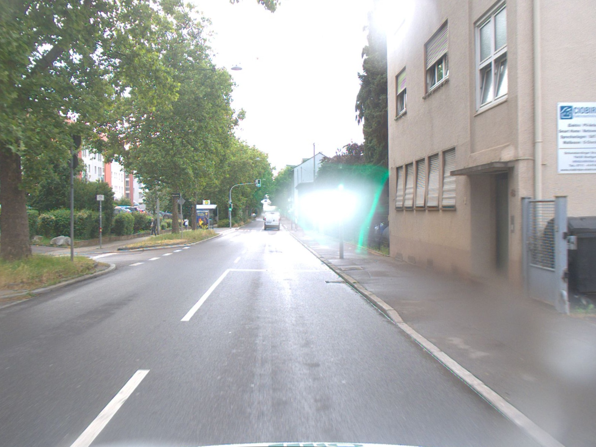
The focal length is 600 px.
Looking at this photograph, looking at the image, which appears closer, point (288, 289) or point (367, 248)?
point (288, 289)

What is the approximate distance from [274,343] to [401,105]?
49.9 feet

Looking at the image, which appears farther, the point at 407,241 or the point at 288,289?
the point at 407,241

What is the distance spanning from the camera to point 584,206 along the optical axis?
1086 cm

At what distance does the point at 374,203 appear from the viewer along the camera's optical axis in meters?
29.0

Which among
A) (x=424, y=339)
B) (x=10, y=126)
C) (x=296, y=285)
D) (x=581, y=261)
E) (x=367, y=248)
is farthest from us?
(x=367, y=248)

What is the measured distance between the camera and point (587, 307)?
9.72 m

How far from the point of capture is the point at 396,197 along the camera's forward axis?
71.2ft

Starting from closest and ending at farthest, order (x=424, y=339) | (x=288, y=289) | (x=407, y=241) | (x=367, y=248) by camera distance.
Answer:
1. (x=424, y=339)
2. (x=288, y=289)
3. (x=407, y=241)
4. (x=367, y=248)

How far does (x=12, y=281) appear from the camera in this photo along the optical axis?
12.7 m

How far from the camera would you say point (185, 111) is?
38039 mm

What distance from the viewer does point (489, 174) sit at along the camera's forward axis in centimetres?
1333

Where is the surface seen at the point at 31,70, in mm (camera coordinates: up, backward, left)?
(3816, -15546, 6959)

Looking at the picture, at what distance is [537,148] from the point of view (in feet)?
35.3

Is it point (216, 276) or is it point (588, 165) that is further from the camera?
point (216, 276)

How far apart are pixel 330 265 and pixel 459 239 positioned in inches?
246

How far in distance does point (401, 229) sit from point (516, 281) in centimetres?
993

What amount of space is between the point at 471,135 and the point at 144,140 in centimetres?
2747

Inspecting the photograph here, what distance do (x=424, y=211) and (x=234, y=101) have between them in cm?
2804

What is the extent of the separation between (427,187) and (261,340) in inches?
425

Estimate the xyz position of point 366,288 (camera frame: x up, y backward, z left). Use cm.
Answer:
(-135, -1325, -150)

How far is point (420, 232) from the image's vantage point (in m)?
18.2

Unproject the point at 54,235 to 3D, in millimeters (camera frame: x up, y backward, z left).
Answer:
(-764, -38232, 15583)
